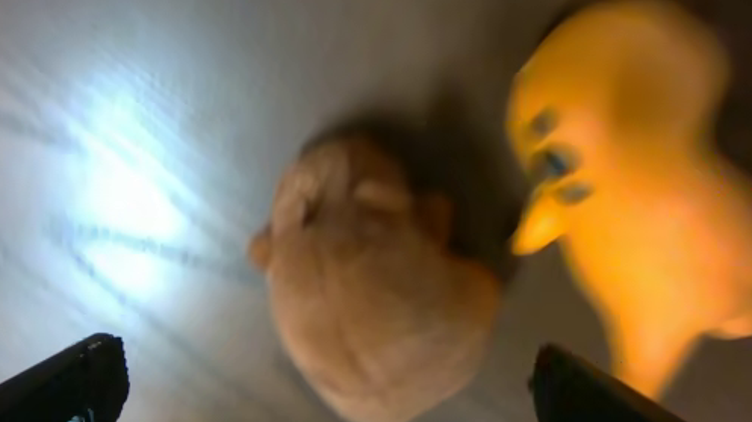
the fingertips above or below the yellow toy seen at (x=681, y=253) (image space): below
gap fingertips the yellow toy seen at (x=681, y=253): 15.7 cm
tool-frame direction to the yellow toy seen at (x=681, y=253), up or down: down
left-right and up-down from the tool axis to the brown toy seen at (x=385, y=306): right 2.2 cm, down 4.0 cm
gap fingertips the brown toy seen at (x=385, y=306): 8.9 cm
